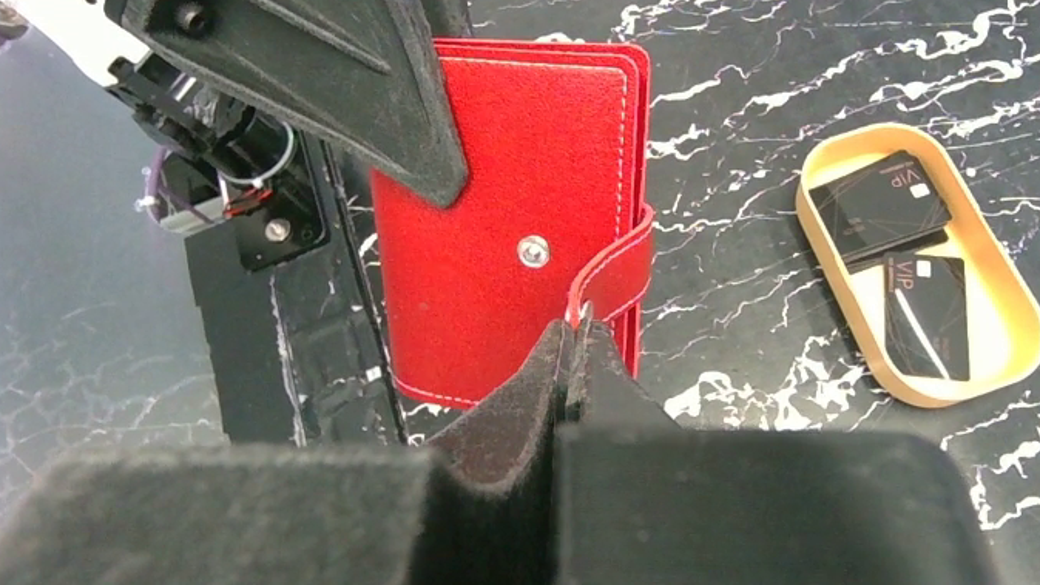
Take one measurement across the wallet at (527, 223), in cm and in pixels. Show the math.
Physical size ≈ 7.6 cm
Edges: (377, 223), (651, 223)
Size in the image = 651 - 377 = 274 px
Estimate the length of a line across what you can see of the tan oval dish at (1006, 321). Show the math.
Physical size ≈ 11.0 cm
Edges: (839, 301), (989, 229)
Size in the image = √((989 - 839)² + (301 - 229)²) = 166 px
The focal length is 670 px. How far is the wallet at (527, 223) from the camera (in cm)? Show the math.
Distance from the camera = focal length · physical size / size in the image = 670 · 7.6 / 274 = 18.6 cm
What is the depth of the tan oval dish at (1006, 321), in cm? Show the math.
Distance from the camera = focal length · physical size / size in the image = 670 · 11.0 / 166 = 44.4 cm
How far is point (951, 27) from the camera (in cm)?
54.1
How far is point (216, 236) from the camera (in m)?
0.53
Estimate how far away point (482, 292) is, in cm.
18.4
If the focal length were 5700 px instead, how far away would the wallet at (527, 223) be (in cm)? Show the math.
Distance from the camera = focal length · physical size / size in the image = 5700 · 7.6 / 274 = 158.1 cm
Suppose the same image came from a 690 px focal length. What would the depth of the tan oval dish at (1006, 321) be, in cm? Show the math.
Distance from the camera = focal length · physical size / size in the image = 690 · 11.0 / 166 = 45.7 cm
